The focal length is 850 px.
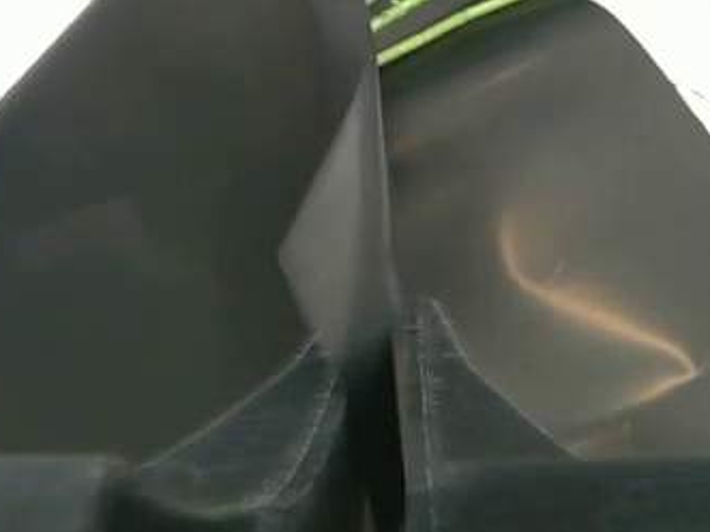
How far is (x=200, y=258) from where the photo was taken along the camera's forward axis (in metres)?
0.33

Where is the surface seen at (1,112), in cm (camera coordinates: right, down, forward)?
(-13.7, -6.0, 33.5)

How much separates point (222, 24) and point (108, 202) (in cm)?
8.5

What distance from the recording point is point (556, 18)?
1.179 ft

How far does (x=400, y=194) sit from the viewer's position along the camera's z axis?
341 millimetres

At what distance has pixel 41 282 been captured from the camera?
324 mm

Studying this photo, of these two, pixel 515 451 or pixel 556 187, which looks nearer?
pixel 515 451

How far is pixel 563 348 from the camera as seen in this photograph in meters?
0.34

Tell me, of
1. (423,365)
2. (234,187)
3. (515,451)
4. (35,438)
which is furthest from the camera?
(234,187)

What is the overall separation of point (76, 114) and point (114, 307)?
78 mm

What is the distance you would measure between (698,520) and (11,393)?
12.45 inches

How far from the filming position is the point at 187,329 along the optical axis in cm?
32.4

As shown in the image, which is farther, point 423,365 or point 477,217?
point 477,217

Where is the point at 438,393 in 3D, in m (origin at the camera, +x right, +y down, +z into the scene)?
(0.010, 0.015, 0.098)

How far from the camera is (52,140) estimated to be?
33.3cm

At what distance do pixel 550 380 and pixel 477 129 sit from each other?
0.11m

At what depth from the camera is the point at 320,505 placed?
0.07m

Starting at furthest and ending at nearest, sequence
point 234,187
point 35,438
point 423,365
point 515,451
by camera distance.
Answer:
point 234,187 > point 35,438 > point 423,365 > point 515,451

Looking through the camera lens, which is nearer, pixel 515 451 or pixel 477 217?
pixel 515 451

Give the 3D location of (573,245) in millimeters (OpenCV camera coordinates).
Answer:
(91, -8, 344)

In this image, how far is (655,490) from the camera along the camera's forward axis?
0.03 meters

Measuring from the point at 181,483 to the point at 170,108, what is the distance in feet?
0.92

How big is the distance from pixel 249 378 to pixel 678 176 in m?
0.20
